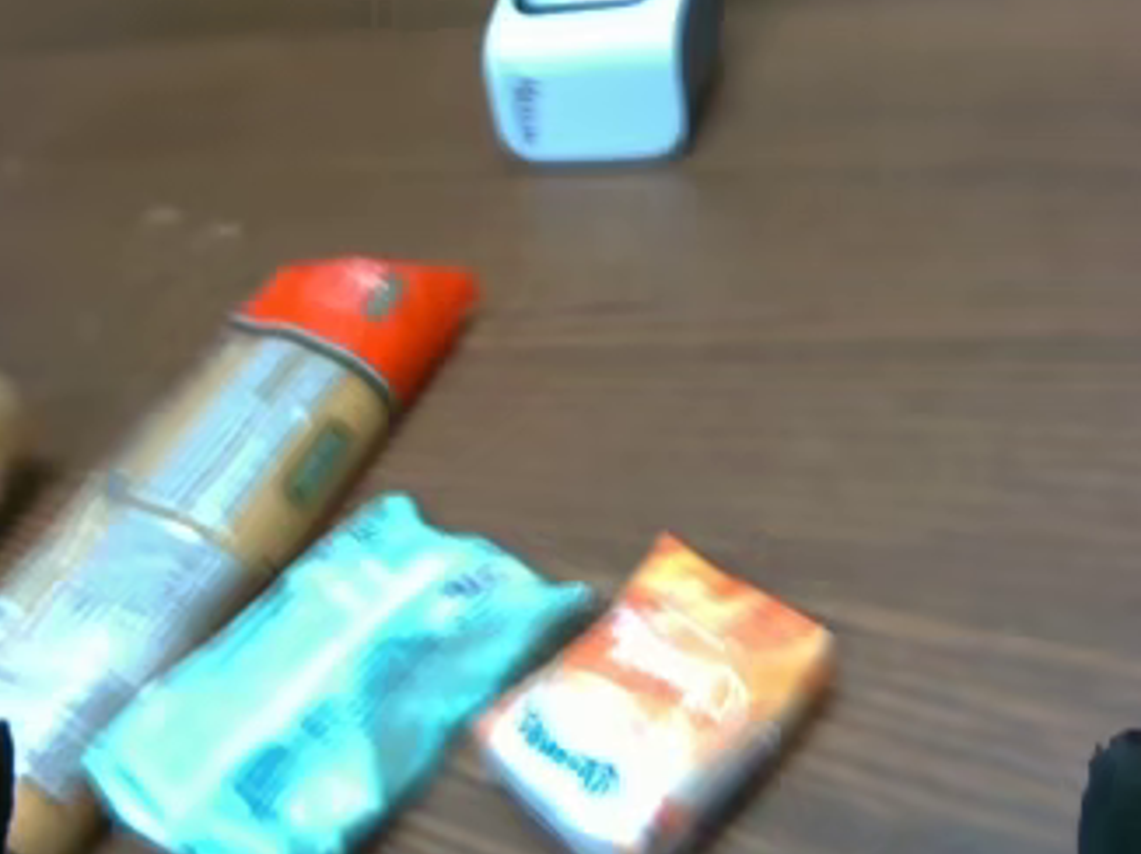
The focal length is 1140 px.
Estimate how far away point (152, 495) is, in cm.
34.9
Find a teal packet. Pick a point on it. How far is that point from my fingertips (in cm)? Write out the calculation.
Where the fingertips would meet: at (543, 783), depth: about 9.5 cm
Teal packet: at (264, 754), depth: about 27.0 cm
Forward = object depth - fingertip depth = 27.0 - 9.5 = 17.5 cm
Right of the fingertips: about -6.7 cm
Down from the fingertips: about 5.8 cm
Straight-line distance = sqrt(forward^2 + right^2 + down^2) = sqrt(17.5^2 + (-6.7)^2 + 5.8^2) = 19.6 cm
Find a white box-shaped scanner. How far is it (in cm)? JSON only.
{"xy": [600, 54], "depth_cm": 47.8}
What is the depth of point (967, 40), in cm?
51.8
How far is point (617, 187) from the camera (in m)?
0.498
